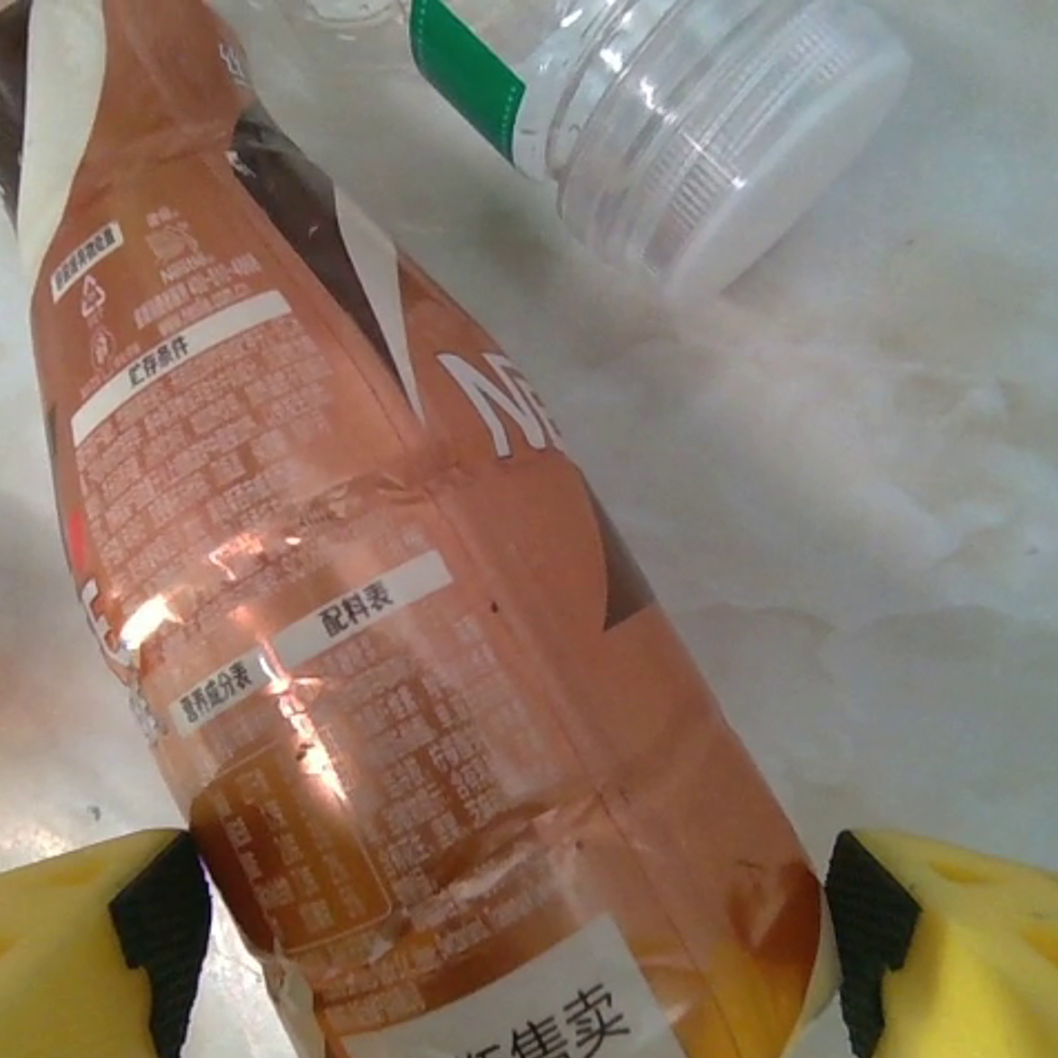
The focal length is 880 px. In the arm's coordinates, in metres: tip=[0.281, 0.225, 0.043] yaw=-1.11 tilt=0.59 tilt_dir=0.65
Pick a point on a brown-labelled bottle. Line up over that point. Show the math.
Brown-labelled bottle: at (387, 665)
Spot straight below the gripper: (519, 873)
Gap right in the image: about -0.009 m
Gap up in the image: about 0.022 m
Image right, in the arm's axes = (cos(yaw), sin(yaw)) = (cos(-1.11), sin(-1.11)) = (0.445, -0.896)
Image up, in the arm's axes = (-sin(yaw), cos(yaw)) = (0.896, 0.445)
Move = gap right * image right + gap up * image up = -0.009 * (0.445, -0.896) + 0.022 * (0.896, 0.445) = (0.016, 0.018) m
Goal = tip + move = (0.281, 0.225) + (0.016, 0.018) = (0.297, 0.243) m
Length of the move = sqrt(0.016^2 + 0.018^2) = 0.024 m
Lined up already (within 0.02 m)? 0.024 >= 0.02, so no
